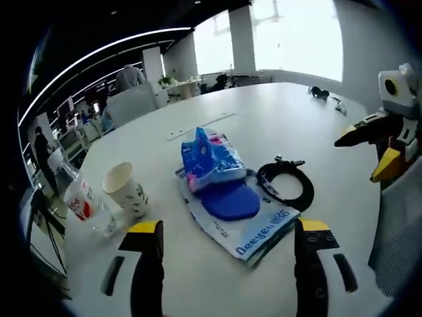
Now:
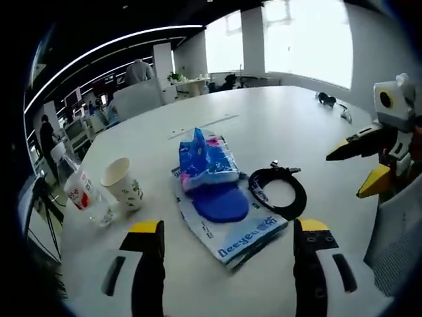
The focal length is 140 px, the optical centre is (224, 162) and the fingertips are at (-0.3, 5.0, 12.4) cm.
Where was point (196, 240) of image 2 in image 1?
[211, 240]
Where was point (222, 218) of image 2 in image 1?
[234, 215]
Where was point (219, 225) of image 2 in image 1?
[233, 223]
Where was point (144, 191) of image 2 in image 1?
[149, 196]
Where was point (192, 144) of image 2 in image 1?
[194, 144]
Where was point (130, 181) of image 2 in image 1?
[135, 186]
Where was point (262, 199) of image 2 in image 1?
[272, 193]
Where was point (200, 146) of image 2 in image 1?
[203, 145]
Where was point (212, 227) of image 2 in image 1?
[226, 226]
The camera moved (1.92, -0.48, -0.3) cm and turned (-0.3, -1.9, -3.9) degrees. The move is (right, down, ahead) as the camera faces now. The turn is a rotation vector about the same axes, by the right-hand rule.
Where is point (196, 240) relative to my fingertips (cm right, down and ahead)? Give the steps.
Match in image 1: (211, 240)
Lens distortion: too large to triangulate
Estimated depth ≈ 17.6 cm
Right of the camera ≈ -4.0 cm
Down from the camera ≈ 11.2 cm
From the fingertips = (right, down, depth) - fingertips = (-4.0, 11.2, 17.6) - (-0.3, 5.0, 12.4) = (-3.7, 6.2, 5.2) cm
Would the fingertips close on that exact spot? no
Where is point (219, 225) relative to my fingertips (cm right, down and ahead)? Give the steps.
Match in image 1: (233, 223)
Lens distortion: small
Corrected for the turn = (233, 223) rotated by (0.3, 1.9, 3.9) degrees = (233, 223)
Disparity in x = 233 - 219 = 14 px
Pixels from centre = 233 - 224 = 9 px
Depth = (focal length · move right - pixels from centre · move ahead) / disparity = (140 · 1.92 - 9 · (-0.3)) / 14 = (268.8 - (-2.7)) / 14 = 271.5 / 14 = 19.4 cm
Right of the camera ≈ -0.7 cm
Down from the camera ≈ 9.4 cm
From the fingertips = (right, down, depth) - fingertips = (-0.7, 9.4, 19.4) - (-0.3, 5.0, 12.4) = (-0.4, 4.4, 7.0) cm
Would the fingertips close on that exact spot? no
